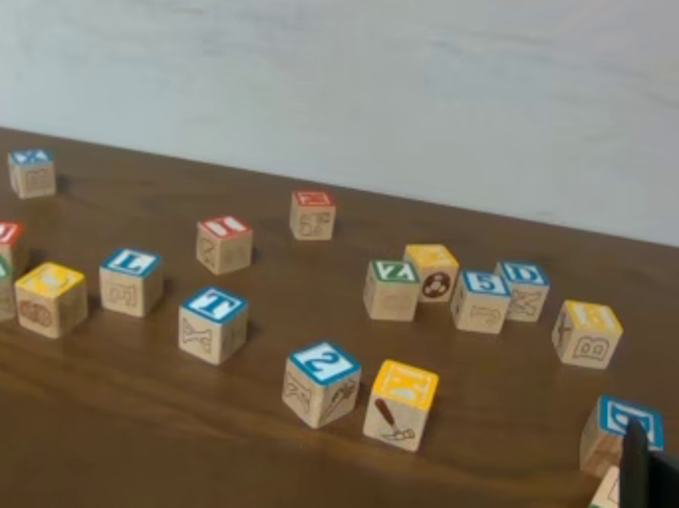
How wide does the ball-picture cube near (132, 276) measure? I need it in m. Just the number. 0.038
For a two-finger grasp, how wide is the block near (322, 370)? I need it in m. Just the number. 0.044
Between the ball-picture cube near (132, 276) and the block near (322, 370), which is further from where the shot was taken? ball-picture cube
